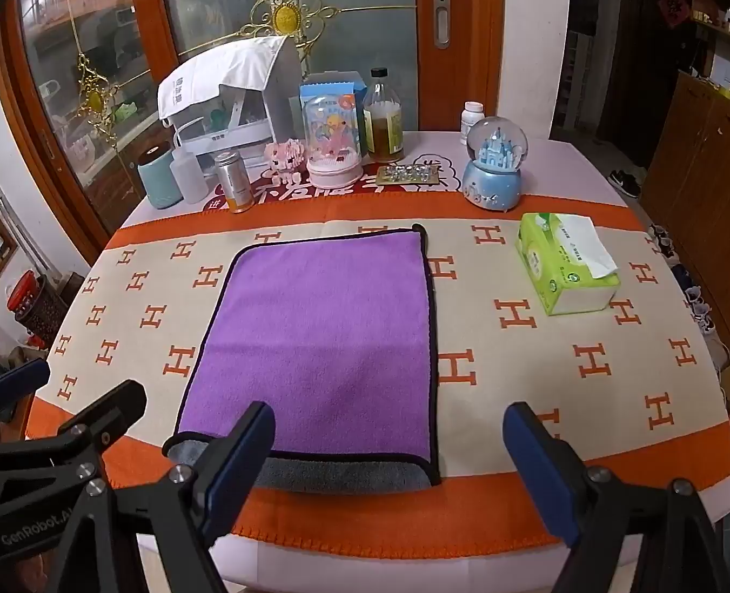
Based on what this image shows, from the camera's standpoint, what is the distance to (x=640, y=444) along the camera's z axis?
0.244 metres

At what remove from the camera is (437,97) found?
690 mm

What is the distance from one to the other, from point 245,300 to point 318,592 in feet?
1.195

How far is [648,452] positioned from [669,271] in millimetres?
345

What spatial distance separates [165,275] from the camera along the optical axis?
0.502 metres

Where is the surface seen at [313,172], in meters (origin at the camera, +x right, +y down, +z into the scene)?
(-0.098, -0.231, 0.581)

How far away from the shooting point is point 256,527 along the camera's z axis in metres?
0.252

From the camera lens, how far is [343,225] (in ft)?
1.701

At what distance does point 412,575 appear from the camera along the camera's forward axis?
21.3cm

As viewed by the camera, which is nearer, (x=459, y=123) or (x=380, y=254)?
(x=380, y=254)

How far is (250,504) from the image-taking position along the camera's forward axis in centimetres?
26.7

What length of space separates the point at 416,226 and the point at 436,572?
44.8 cm

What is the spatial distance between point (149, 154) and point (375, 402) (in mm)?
709

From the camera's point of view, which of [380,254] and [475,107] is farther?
[475,107]

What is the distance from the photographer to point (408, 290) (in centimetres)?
41.1

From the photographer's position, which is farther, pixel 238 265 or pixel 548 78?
pixel 548 78

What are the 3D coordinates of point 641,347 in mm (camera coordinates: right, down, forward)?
(361, 62, 317)

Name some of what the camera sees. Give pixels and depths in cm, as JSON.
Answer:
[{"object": "green tissue box", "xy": [566, 273], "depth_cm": 33.6}]
